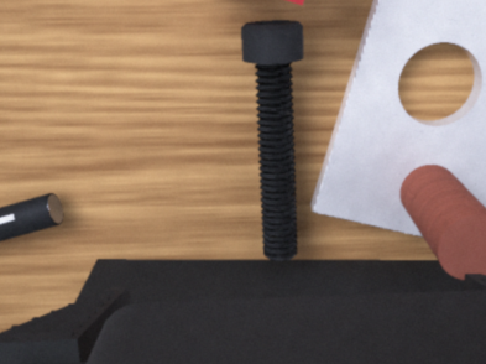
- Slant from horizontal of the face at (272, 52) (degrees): 3
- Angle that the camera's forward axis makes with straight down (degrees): 22
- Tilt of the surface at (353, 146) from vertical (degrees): 90
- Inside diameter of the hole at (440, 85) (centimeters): 4.5
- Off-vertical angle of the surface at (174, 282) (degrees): 0
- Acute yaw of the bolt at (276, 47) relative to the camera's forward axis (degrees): 5
